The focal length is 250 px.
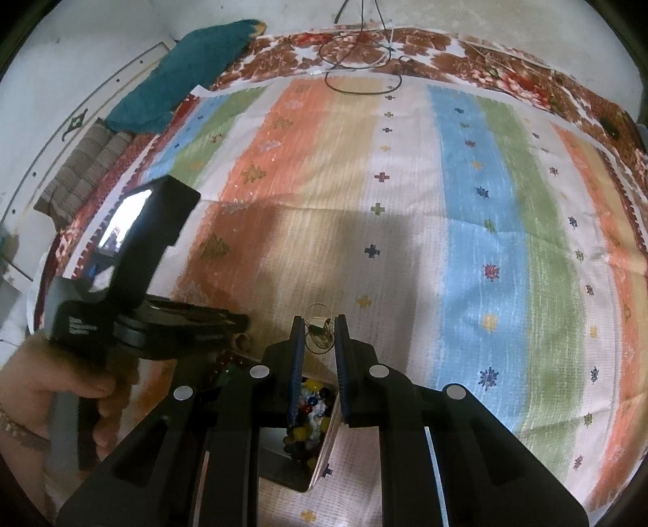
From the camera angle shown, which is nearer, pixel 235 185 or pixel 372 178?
pixel 372 178

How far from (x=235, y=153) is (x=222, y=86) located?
41.5 centimetres

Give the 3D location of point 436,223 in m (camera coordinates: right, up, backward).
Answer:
(0.131, 0.049, -0.264)

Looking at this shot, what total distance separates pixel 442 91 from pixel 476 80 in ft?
0.554

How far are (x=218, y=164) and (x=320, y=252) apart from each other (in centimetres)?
25.8

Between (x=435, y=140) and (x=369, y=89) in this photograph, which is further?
(x=369, y=89)

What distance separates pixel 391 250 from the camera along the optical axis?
0.856 feet

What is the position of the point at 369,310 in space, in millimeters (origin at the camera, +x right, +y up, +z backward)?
(45, -44, -238)

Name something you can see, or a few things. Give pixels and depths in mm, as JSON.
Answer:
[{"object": "striped bedspread", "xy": [465, 202], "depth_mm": 270}]

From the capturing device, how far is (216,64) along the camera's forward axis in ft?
1.847

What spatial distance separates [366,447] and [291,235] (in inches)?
9.52

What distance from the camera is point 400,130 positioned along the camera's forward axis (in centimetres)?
34.8

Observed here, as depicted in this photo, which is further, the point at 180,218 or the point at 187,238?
the point at 187,238

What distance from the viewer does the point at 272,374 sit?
77 millimetres

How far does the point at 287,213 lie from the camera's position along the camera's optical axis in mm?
306

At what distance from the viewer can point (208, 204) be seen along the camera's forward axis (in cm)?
33.3

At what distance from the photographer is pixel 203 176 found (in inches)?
14.57

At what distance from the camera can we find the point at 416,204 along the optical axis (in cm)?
28.0
